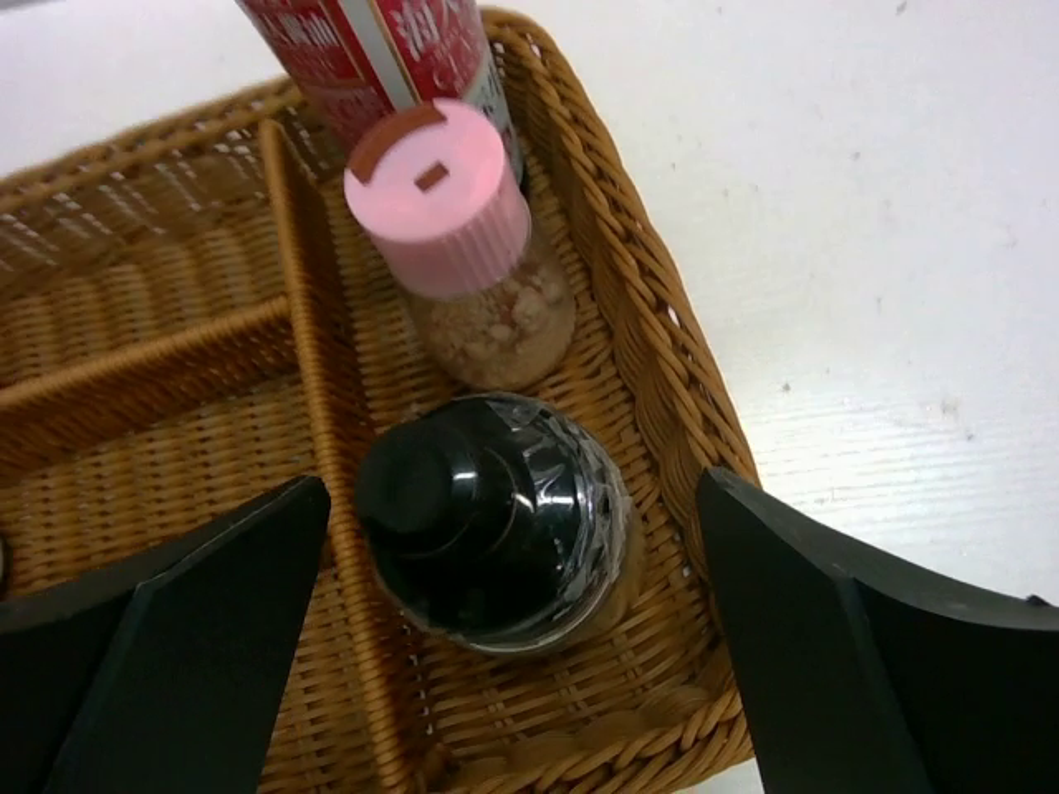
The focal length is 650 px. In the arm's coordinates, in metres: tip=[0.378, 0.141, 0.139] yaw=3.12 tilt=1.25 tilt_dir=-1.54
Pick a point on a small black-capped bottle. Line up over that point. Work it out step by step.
Small black-capped bottle: pixel (497, 521)
Spot straight below the gripper: (510, 487)
Offset right in the picture ≈ 0.002 m
Offset up in the picture ≈ -0.014 m
Picture right, in the arm's axes = (cos(yaw), sin(yaw)) = (cos(3.12), sin(3.12)) = (-1.000, 0.022)
Picture up, in the arm's axes = (-sin(yaw), cos(yaw)) = (-0.022, -1.000)
Move = offset right × picture right + offset up × picture up = 0.002 × (-1.000, 0.022) + (-0.014) × (-0.022, -1.000) = (-0.002, 0.014) m
New position = tip + move = (0.378, 0.141) + (-0.002, 0.014) = (0.376, 0.155) m
Distance to move = √((-0.002)² + 0.014²) = 0.014 m
Lined up before the move (within 0.02 m)? 0.014 < 0.02, so yes
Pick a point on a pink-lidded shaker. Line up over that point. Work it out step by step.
Pink-lidded shaker: pixel (445, 207)
Spot straight below the gripper: (510, 487)
Offset right in the picture ≈ -0.018 m
Offset up in the picture ≈ 0.077 m
Picture right, in the arm's axes = (cos(yaw), sin(yaw)) = (cos(3.12), sin(3.12)) = (-1.000, 0.022)
Picture up, in the arm's axes = (-sin(yaw), cos(yaw)) = (-0.022, -1.000)
Move = offset right × picture right + offset up × picture up = -0.018 × (-1.000, 0.022) + 0.077 × (-0.022, -1.000) = (0.016, -0.077) m
New position = tip + move = (0.378, 0.141) + (0.016, -0.077) = (0.394, 0.064) m
Distance to move = √(0.016² + (-0.077)²) = 0.079 m
Lined up before the move (within 0.02 m)? 0.079 ≥ 0.02, so no
